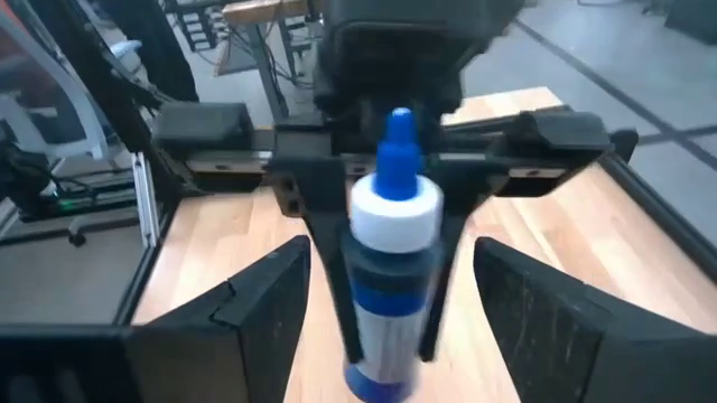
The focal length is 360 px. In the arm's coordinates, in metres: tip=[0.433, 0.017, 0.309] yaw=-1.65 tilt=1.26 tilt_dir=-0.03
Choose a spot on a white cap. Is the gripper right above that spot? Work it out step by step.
White cap: at (396, 218)
Where the gripper would land: (392, 262)
Error right in the picture ≈ 0.002 m
Error up in the picture ≈ 0.001 m
Picture right, in the arm's axes = (cos(yaw), sin(yaw)) = (cos(-1.65), sin(-1.65)) = (-0.079, -0.997)
Picture up, in the arm's axes = (-sin(yaw), cos(yaw)) = (0.997, -0.079)
Move = error right · picture right + error up · picture up = 0.002 · (-0.079, -0.997) + 0.001 · (0.997, -0.079) = (0.001, -0.002) m
Target = tip + move = (0.433, 0.017) + (0.001, -0.002) = (0.434, 0.015) m
Length of the move = √(0.001² + (-0.002)²) = 0.002 m
Lined up (within 0.02 m)? 0.002 < 0.02, so yes
